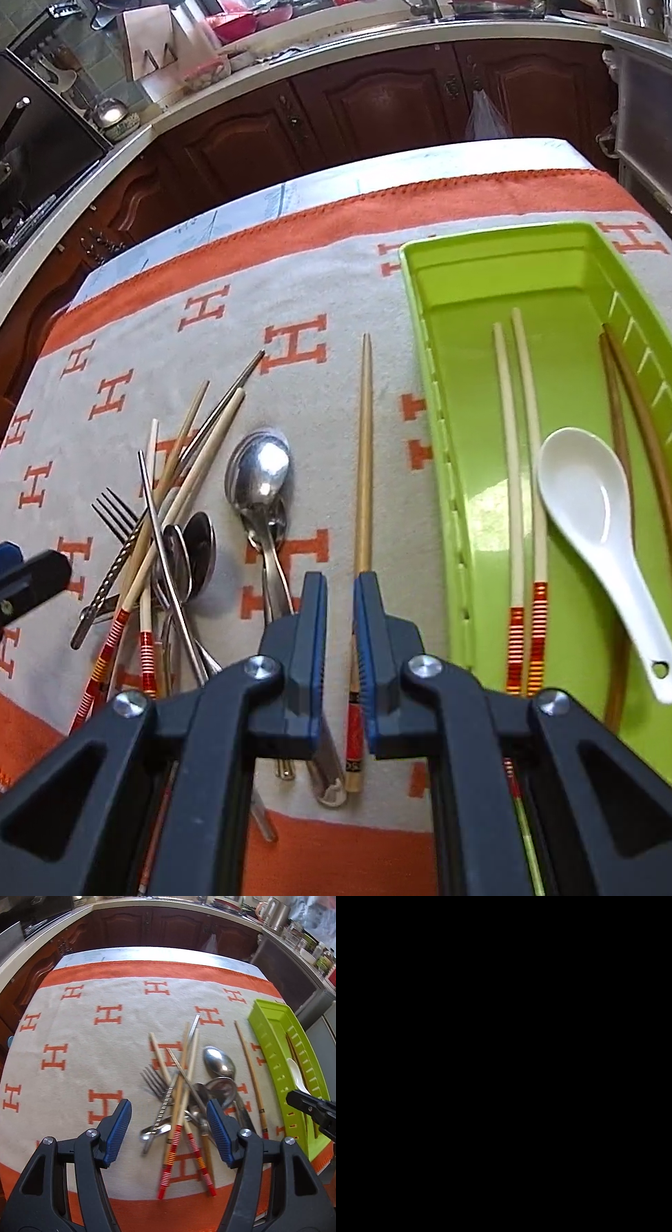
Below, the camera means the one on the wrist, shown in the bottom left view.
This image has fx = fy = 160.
[request] Depth estimate for the fork at (154, 1081), please.
Options: 20.4 cm | 12.7 cm
[reply] 20.4 cm
[request] Compute the depth of the surface at (129, 1072) in camera coordinates.
Options: 20.5 cm | 13.6 cm
[reply] 20.5 cm
[request] In this picture, how far from the camera is the tray at (269, 1030)?
Options: 7.4 cm | 4.3 cm | 12.8 cm | 22.2 cm
[reply] 22.2 cm
